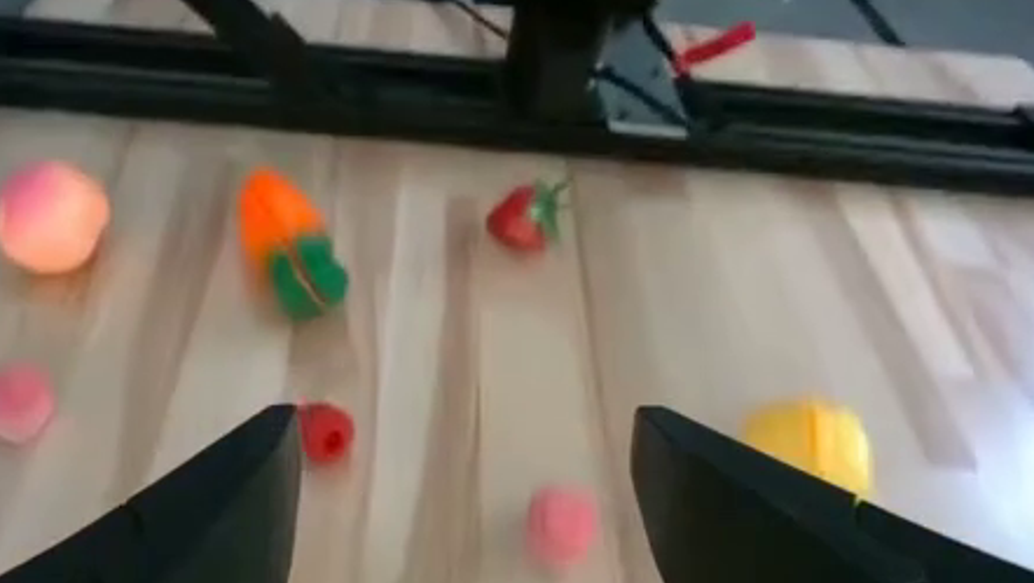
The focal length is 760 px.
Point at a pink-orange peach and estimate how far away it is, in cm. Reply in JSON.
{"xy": [52, 207], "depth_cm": 34.4}
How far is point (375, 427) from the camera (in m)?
0.319
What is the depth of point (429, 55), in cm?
49.0
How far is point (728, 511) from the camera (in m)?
0.081
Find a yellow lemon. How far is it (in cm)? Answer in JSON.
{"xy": [805, 431], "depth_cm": 28.0}
